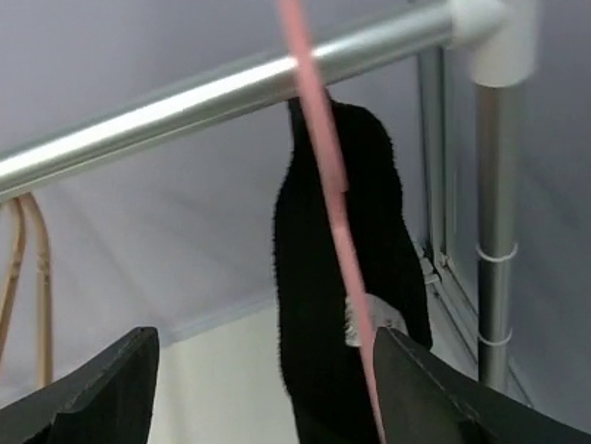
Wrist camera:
### For the spot at [422, 179] and the spot at [347, 364], how much farther from the camera is the first, in metres? A rough figure will do. Just the number.
0.36

### Between the spot at [247, 328] and the spot at [347, 364], how far is it, in metres? A rough figure will do. Just the number.
0.46

### I need to know which of the spot at [537, 399] and the spot at [18, 28] is farther from the camera.
spot at [537, 399]

### Along the viewing direction, how far away is the spot at [236, 260], in metres? A rough figure will do. Just the number.
0.71

### Measure the straight-line distance from the spot at [18, 28] to the spot at [236, 260]. (in metres) A rough figure will do. Just the number.
0.36

### Now find how far the spot at [422, 179] is from the spot at [537, 399]. (in metres) A rough figure will do. Just the number.
0.28

### From this vantage point, how far off is the spot at [247, 328], in metres? A rough figure will do. Just the number.
0.76

### Report the depth value at the spot at [264, 252]. (in metres) A rough figure will do. Just the number.
0.71

